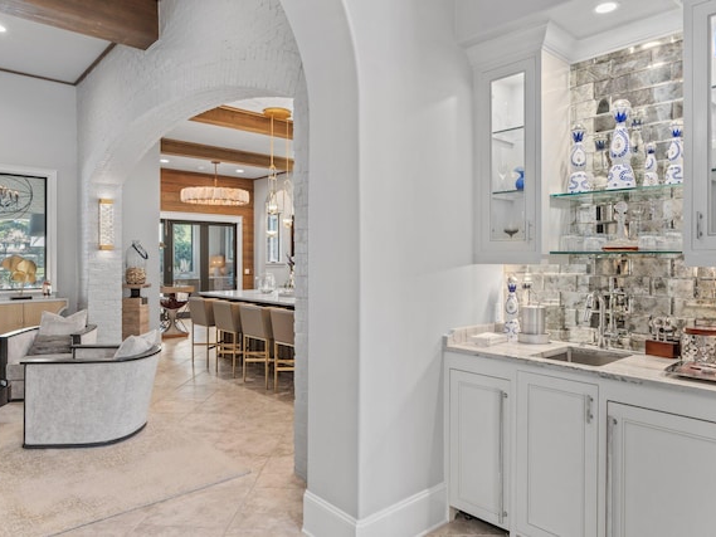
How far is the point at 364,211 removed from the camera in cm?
235

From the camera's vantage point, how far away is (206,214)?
11.4 meters

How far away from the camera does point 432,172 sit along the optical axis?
2.65 metres

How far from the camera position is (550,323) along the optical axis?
295cm

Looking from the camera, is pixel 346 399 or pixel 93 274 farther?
pixel 93 274

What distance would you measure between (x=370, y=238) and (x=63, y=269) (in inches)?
241

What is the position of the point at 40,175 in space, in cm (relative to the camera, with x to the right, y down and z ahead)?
(-412, -121, 679)

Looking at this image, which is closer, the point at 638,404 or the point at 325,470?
the point at 638,404

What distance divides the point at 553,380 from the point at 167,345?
7.01 m

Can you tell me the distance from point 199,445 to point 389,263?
2252 millimetres

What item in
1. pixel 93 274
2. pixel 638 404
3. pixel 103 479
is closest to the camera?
pixel 638 404

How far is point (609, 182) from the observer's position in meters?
2.57

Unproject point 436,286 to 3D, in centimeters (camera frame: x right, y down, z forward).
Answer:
(41, 9, 268)

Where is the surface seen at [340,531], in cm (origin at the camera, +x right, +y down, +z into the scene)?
(-8, 122, 240)

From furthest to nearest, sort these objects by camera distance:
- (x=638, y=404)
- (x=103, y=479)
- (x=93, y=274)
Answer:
(x=93, y=274)
(x=103, y=479)
(x=638, y=404)

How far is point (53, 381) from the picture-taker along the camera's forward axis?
11.8 ft

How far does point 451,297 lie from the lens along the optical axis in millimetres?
2777

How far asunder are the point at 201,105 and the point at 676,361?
423 cm

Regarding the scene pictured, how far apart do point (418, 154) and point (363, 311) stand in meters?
0.84

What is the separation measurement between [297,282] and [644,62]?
88.4 inches

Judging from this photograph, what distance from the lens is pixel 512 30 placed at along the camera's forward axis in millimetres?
2597

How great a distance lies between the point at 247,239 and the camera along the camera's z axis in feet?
39.5

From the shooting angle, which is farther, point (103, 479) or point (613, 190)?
point (103, 479)
